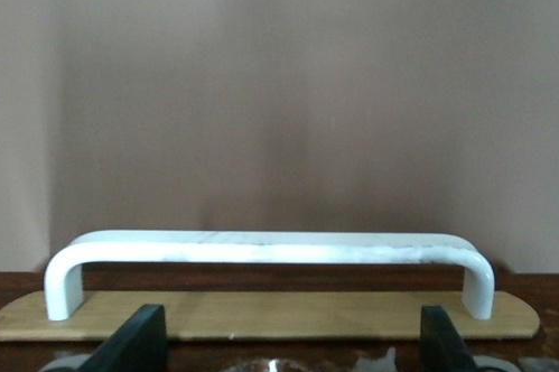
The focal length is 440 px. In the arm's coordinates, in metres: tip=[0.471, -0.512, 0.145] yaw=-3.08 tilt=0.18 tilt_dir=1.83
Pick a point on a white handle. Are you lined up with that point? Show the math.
White handle: at (106, 245)
Where the gripper would land: (293, 328)
Offset right in the picture ≈ -0.080 m
Offset up in the picture ≈ 0.024 m
Picture right, in the arm's axes = (cos(yaw), sin(yaw)) = (cos(-3.08), sin(-3.08)) = (-0.998, -0.062)
Picture up, in the arm's axes = (-sin(yaw), cos(yaw)) = (0.062, -0.998)
Move = offset right × picture right + offset up × picture up = -0.080 × (-0.998, -0.062) + 0.024 × (0.062, -0.998) = (0.081, -0.019) m
Goal = tip + move = (0.471, -0.512) + (0.081, -0.019) = (0.552, -0.531) m
Distance to move = √(0.081² + (-0.019)²) = 0.083 m
Lined up (within 0.02 m)? 0.083 ≥ 0.02, so no
